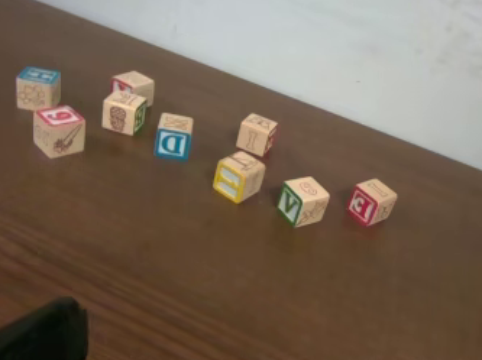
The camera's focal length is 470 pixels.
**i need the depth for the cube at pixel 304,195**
15.5 inches

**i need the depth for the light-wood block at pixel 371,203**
16.7 inches

